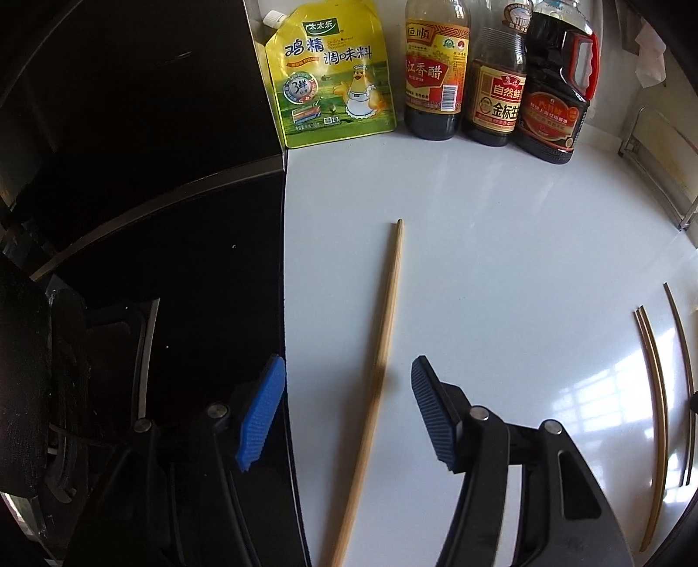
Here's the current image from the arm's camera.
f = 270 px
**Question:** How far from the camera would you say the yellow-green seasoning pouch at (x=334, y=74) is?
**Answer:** Roughly 20.9 cm from the viewpoint.

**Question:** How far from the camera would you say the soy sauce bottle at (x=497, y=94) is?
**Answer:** Roughly 18.8 cm from the viewpoint.

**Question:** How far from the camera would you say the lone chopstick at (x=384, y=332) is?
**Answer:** Roughly 14.5 cm from the viewpoint.

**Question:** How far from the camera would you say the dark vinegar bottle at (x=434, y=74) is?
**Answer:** Roughly 18.2 cm from the viewpoint.

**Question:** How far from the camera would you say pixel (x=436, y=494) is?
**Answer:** Roughly 9.7 cm from the viewpoint.

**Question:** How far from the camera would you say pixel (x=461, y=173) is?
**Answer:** Roughly 21.7 cm from the viewpoint.

